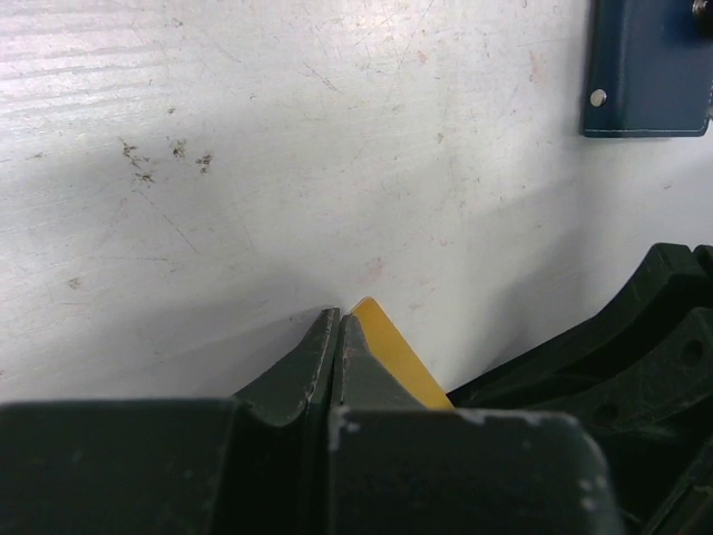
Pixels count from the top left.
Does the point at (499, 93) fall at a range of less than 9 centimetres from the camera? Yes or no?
No

